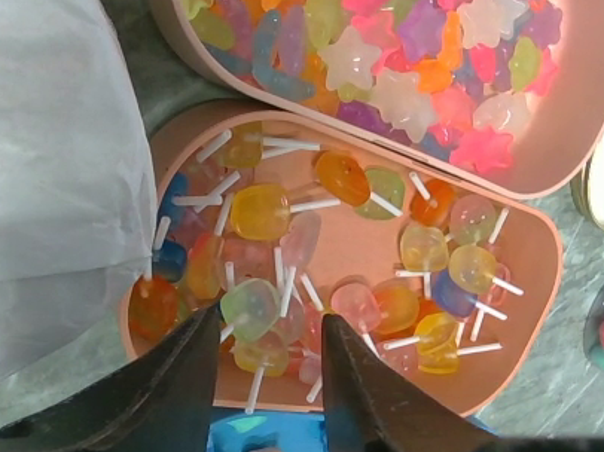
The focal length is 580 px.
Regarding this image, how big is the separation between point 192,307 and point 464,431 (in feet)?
0.488

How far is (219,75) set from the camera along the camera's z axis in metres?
0.163

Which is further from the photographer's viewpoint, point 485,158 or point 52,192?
point 485,158

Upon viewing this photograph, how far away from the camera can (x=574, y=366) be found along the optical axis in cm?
36.9

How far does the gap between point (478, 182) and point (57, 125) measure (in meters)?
0.169

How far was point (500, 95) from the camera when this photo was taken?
0.821ft

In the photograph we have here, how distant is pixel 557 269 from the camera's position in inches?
10.13

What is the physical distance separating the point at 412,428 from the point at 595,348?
1.118ft

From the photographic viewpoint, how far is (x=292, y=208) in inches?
8.72

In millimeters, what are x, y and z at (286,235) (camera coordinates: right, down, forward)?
(-6, 4, 223)

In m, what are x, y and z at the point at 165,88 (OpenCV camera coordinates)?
(-0.046, -0.047, 0.200)

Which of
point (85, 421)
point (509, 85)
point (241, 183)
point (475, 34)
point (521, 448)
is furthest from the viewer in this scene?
point (509, 85)

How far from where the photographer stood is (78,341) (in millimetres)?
215

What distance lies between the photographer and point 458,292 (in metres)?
0.263

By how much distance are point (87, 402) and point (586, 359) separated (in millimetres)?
364

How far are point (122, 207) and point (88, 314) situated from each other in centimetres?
2.0

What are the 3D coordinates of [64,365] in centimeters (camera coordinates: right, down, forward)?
(-9.0, 5.3, 21.5)

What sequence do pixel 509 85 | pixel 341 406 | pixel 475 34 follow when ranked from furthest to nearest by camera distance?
pixel 509 85, pixel 475 34, pixel 341 406

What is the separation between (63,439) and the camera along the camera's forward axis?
0.067m

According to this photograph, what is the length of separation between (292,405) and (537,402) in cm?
21.6

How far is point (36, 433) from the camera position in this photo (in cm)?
6.9

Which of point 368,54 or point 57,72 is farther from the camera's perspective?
point 368,54

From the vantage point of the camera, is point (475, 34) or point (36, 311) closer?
point (36, 311)
